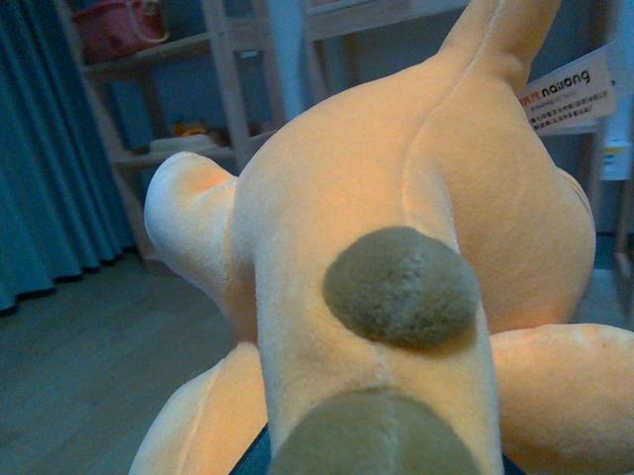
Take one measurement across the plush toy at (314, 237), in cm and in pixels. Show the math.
Actual size ≈ 14.5 cm
Edge pixels: (151, 237), (593, 237)
Apparent size = 593 - 151 = 442 px
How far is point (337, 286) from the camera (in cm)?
6.5
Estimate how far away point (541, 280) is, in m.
0.112
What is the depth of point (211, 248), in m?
0.117
